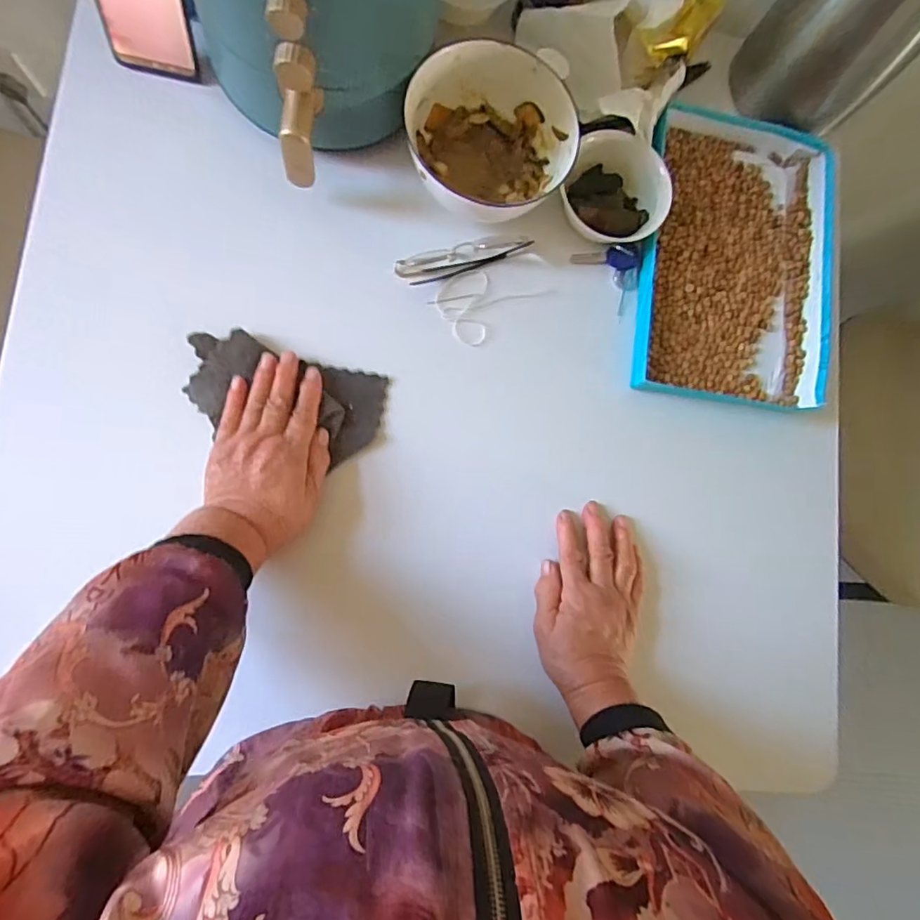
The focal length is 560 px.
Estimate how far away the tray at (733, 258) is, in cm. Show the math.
Endpoints: (731, 114), (731, 402)
Actual size ~ 28.5 cm
Size in pixels = 402 - 114 = 288 px
Distance from the camera = focal length * actual size / size in pixels = 560 * 28.5 / 288 = 55.4 cm
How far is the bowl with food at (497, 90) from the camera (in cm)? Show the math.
Endpoints: (488, 39), (488, 223)
Actual size ~ 16.5 cm
Size in pixels = 223 - 39 = 184 px
Distance from the camera = focal length * actual size / size in pixels = 560 * 16.5 / 184 = 50.2 cm
